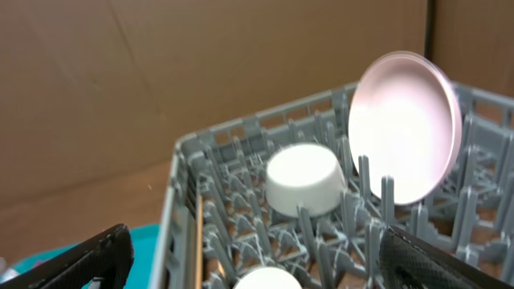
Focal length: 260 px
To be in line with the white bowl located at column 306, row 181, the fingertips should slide 6.2 centimeters to the right.
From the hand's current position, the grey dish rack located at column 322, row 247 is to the right.
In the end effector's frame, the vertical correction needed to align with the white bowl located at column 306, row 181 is 10.5 centimeters down.
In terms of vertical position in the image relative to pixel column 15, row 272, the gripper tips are further up.
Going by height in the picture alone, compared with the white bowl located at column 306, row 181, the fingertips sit lower.
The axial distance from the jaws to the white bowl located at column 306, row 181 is 20.2 centimeters.
